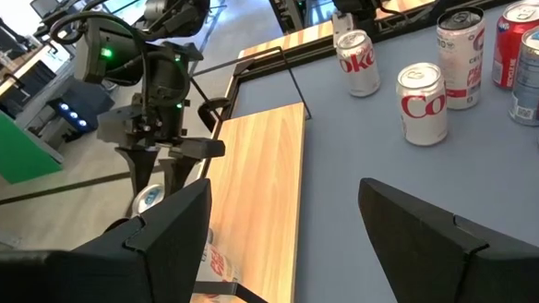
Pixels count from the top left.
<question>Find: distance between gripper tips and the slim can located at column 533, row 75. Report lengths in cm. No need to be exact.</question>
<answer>45cm.</answer>
